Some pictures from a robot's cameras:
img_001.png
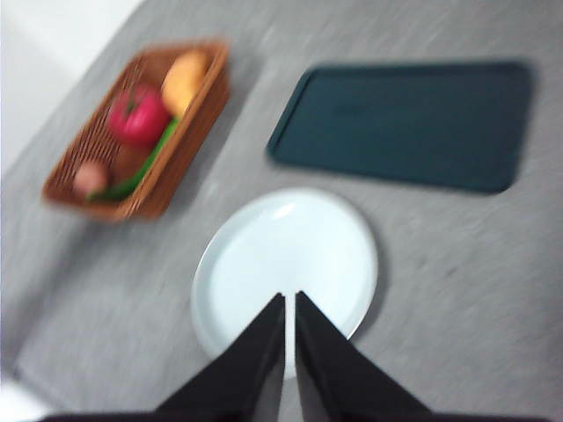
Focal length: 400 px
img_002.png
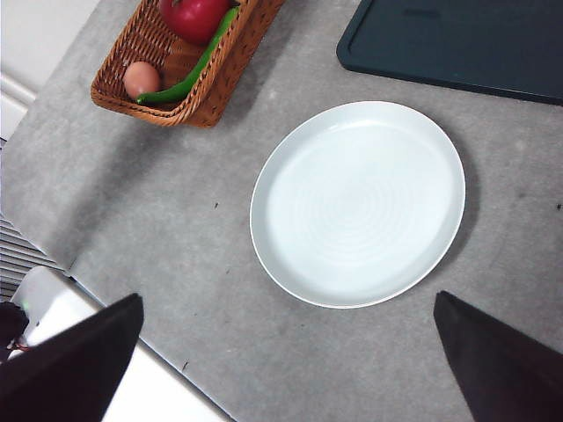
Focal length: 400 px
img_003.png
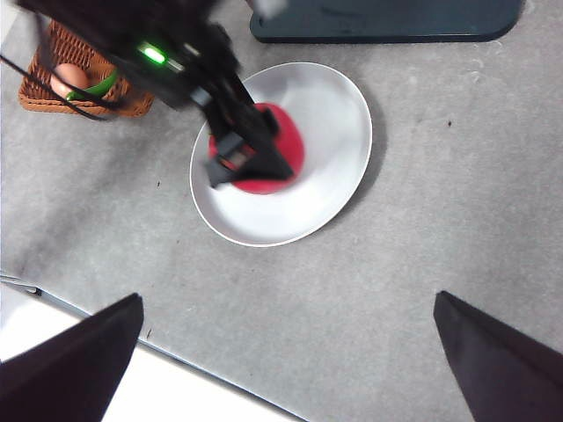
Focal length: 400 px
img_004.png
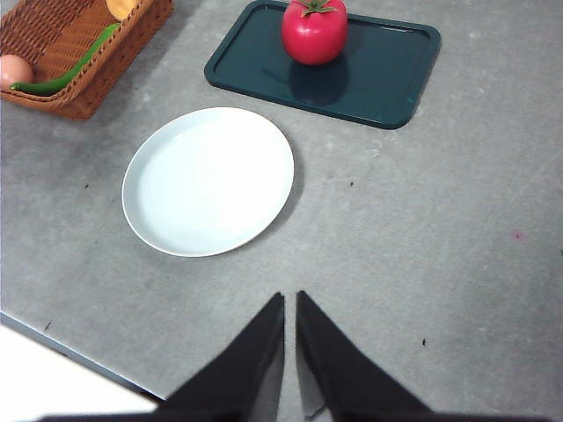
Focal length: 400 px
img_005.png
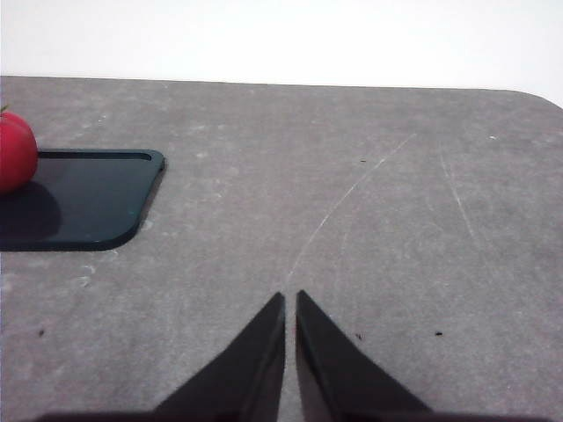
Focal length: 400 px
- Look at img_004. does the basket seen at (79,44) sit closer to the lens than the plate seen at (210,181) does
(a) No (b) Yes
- (a)
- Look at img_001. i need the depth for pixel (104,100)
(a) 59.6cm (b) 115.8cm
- (a)
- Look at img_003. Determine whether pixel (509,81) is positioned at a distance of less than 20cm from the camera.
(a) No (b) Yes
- (a)
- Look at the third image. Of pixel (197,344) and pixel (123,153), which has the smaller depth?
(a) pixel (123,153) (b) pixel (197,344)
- (b)
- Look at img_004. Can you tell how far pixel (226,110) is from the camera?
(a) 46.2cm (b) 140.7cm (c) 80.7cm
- (a)
